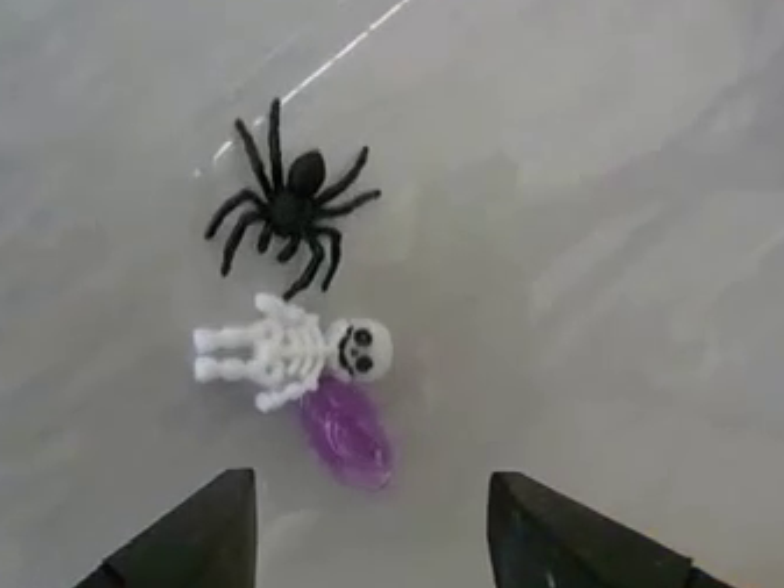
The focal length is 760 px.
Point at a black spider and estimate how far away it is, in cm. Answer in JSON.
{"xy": [291, 210], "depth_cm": 13.5}
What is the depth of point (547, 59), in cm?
14.6
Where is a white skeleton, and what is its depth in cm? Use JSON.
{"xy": [296, 352], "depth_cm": 13.2}
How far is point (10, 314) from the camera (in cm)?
13.0
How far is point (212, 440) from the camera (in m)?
0.140
